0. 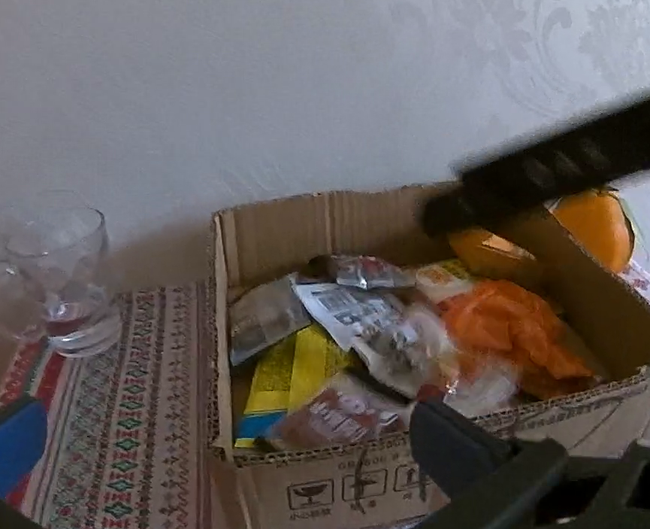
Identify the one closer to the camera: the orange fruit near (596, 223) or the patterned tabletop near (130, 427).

The patterned tabletop

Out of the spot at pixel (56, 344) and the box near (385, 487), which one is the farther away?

The spot at pixel (56, 344)

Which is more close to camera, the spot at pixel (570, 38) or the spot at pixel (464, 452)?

The spot at pixel (464, 452)

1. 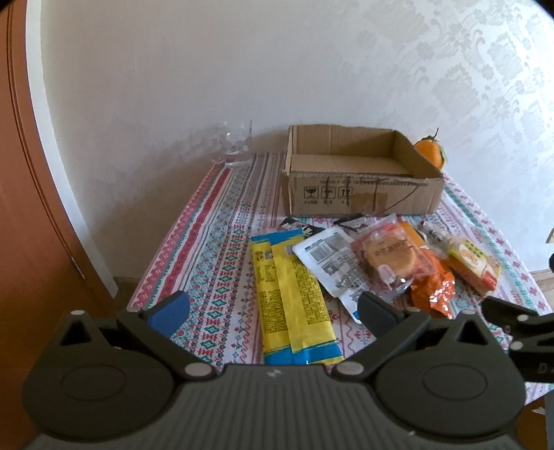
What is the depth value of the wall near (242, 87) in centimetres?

51.0 cm

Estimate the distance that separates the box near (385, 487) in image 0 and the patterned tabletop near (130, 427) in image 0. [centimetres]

17.5 cm

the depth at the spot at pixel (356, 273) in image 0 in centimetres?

39.3 cm

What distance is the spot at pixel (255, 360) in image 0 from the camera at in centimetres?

34.7 cm

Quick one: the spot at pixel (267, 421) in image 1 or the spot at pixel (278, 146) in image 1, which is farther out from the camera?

The spot at pixel (278, 146) in image 1

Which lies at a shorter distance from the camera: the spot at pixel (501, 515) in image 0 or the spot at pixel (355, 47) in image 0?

The spot at pixel (501, 515) in image 0

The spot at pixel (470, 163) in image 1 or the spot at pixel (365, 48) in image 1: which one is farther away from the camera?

The spot at pixel (470, 163) in image 1

